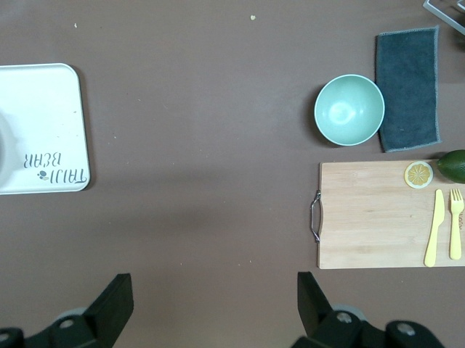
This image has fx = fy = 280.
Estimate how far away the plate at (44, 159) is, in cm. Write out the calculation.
Real size ≈ 26.9 cm
Opposite edges: (39, 64), (45, 192)
Apparent size = √((45 - 39)² + (192 - 64)²) = 128 px
Distance = focal length · real size / apparent size = 280 · 26.9 / 128 = 58.8 cm
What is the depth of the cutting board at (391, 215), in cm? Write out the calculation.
Real size ≈ 23.6 cm
Opposite edges: (390, 161), (392, 267)
Apparent size = √((392 - 390)² + (267 - 161)²) = 106 px
Distance = focal length · real size / apparent size = 280 · 23.6 / 106 = 62.3 cm
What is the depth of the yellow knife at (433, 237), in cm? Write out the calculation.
Real size ≈ 16.7 cm
Opposite edges: (429, 266), (442, 191)
Apparent size = √((442 - 429)² + (266 - 191)²) = 76 px
Distance = focal length · real size / apparent size = 280 · 16.7 / 76 = 61.5 cm
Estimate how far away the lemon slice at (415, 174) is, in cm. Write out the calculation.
Real size ≈ 5.9 cm
Opposite edges: (404, 174), (432, 174)
Apparent size = 432 - 404 = 28 px
Distance = focal length · real size / apparent size = 280 · 5.9 / 28 = 59.0 cm
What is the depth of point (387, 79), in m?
0.567
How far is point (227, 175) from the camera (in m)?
0.604
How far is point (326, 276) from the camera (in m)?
0.631
